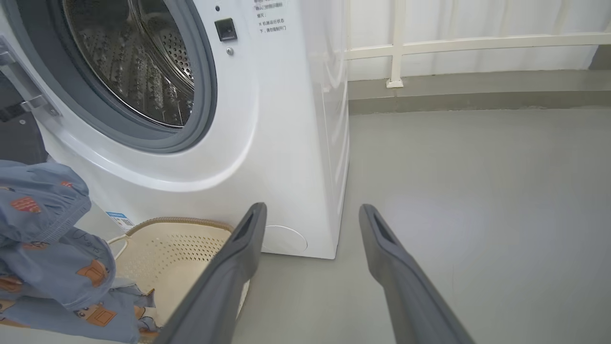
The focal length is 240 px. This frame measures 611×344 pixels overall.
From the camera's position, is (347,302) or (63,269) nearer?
(63,269)

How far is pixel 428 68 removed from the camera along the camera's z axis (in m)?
1.019

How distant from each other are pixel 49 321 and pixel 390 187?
2.193 ft

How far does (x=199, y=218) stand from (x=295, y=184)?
25.2 cm

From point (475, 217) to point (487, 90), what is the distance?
617mm

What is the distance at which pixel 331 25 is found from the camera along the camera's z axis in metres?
0.366

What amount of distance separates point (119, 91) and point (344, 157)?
0.496 metres

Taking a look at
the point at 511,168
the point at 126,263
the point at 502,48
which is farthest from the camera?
the point at 502,48

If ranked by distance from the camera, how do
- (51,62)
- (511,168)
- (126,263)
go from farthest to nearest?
(511,168)
(126,263)
(51,62)

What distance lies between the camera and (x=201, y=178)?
1.377 ft

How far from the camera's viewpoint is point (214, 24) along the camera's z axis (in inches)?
9.90

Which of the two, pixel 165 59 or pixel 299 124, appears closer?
pixel 299 124

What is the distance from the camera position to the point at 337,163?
18.06 inches

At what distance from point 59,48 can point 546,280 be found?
90.2 cm

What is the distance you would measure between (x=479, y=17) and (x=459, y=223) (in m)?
0.798

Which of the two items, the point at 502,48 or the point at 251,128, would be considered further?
the point at 502,48

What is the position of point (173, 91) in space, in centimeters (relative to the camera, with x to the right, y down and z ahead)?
(-28.6, -17.5, 50.7)

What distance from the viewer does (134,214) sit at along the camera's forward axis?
537 millimetres

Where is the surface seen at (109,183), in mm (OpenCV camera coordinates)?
(-401, 25, 475)

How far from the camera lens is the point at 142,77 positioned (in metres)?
0.478

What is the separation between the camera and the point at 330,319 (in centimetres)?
41.1

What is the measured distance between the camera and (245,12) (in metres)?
0.224

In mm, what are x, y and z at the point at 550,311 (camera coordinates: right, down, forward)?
(402, 227, 357)
